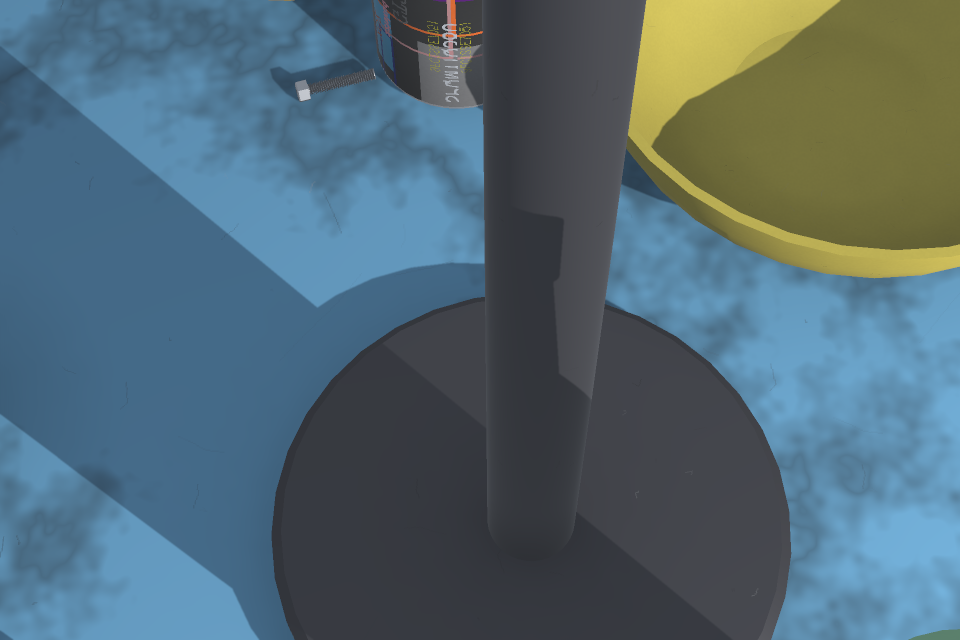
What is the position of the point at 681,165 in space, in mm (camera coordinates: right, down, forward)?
(61, -47, 486)

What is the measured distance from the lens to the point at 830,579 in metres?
0.442

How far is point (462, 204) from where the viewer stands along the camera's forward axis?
0.497 meters

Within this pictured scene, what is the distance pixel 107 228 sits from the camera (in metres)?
0.494

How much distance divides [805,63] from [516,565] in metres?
0.196

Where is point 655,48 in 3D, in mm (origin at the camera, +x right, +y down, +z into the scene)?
(55, -86, 503)

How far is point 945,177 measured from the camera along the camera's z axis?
1.619 feet

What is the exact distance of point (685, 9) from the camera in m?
0.512

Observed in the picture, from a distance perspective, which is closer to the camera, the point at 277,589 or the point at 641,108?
the point at 277,589

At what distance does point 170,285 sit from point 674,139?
161 millimetres

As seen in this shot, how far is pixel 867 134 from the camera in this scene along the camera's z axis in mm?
503

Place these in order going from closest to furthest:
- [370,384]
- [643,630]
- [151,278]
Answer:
[643,630], [370,384], [151,278]

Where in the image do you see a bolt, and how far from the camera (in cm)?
(332,83), 51.3 cm

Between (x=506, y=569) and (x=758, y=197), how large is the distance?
145 mm

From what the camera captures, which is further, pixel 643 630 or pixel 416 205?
pixel 416 205

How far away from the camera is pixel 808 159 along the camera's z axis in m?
0.499

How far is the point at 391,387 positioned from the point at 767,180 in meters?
0.137

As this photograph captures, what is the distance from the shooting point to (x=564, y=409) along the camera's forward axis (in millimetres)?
341
